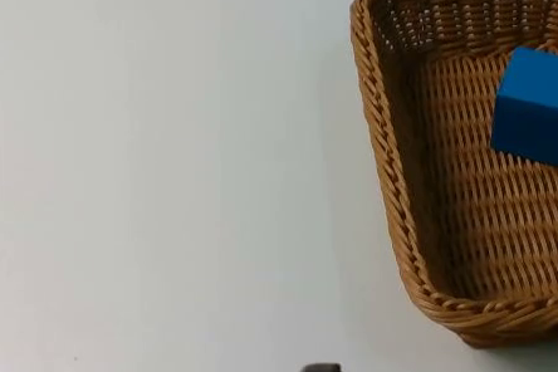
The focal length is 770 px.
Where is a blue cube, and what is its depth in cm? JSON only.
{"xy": [542, 86], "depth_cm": 48.1}
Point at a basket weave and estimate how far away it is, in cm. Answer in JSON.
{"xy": [517, 249], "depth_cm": 46.6}
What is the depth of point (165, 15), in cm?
64.5
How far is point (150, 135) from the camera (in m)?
0.553
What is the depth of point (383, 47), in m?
0.558
